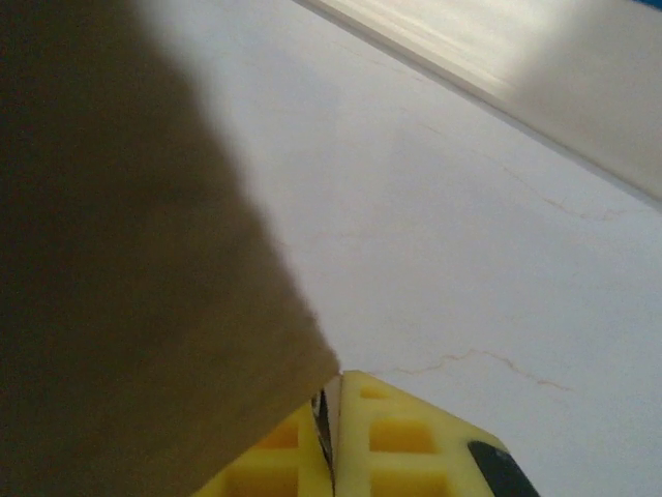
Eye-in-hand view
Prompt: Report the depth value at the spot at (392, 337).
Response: 29.5 cm

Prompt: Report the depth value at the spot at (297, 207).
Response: 36.0 cm

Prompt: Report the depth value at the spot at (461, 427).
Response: 6.7 cm

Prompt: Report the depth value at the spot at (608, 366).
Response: 28.8 cm

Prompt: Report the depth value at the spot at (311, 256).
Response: 33.1 cm

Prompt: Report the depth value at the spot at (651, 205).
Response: 37.9 cm

